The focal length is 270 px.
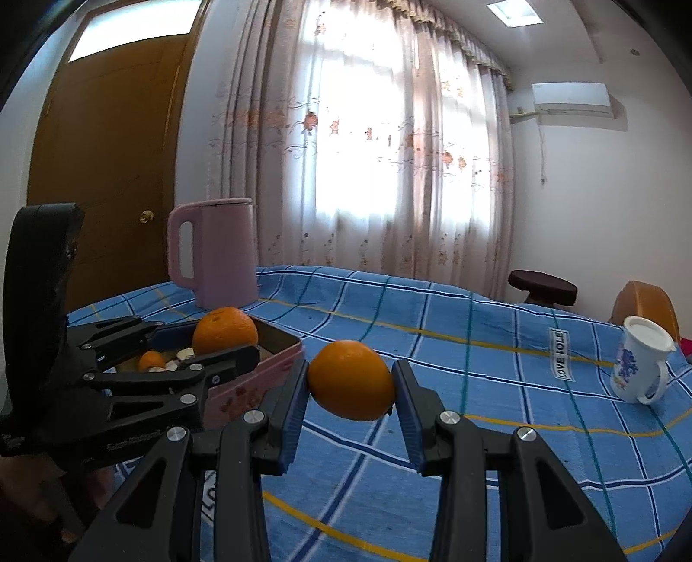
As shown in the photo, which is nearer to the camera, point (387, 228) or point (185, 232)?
point (185, 232)

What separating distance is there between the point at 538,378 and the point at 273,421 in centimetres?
34.2

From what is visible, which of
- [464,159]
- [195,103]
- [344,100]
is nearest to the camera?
[195,103]

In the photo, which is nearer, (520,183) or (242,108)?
(242,108)

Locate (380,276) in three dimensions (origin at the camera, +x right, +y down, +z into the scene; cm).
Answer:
(5.9, -3.9, 49.7)

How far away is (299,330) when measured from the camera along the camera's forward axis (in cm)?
40.2

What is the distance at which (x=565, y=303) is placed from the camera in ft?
4.852

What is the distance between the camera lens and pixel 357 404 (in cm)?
10.0

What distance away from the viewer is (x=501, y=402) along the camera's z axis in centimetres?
23.8

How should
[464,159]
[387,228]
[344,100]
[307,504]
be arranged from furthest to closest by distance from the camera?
[464,159] > [387,228] > [344,100] > [307,504]

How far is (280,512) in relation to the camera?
0.130 meters

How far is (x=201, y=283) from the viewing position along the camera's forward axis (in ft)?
1.512

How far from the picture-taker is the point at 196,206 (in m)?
0.412

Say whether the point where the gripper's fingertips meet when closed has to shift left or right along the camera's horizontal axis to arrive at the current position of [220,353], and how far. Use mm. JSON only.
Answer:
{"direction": "left", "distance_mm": 73}

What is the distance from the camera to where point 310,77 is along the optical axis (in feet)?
3.067

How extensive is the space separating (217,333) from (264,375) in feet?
0.337

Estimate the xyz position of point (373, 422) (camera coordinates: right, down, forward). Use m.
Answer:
(0.023, 0.115, 0.225)

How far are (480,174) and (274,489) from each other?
223.9 centimetres

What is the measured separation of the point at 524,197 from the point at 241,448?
2.716 meters

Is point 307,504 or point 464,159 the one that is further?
point 464,159

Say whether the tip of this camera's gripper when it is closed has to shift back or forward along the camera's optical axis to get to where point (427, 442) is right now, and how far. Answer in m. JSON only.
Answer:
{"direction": "back", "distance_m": 0.062}

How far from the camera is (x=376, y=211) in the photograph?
1.357 meters

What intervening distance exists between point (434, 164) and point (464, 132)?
1.637ft

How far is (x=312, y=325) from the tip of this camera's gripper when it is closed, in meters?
0.302

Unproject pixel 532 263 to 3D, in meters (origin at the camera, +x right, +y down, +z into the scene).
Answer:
(1.699, -0.319, 2.022)

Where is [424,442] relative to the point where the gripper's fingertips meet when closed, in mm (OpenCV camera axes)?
(21, 6, -62)

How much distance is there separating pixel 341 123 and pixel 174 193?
84.3 cm
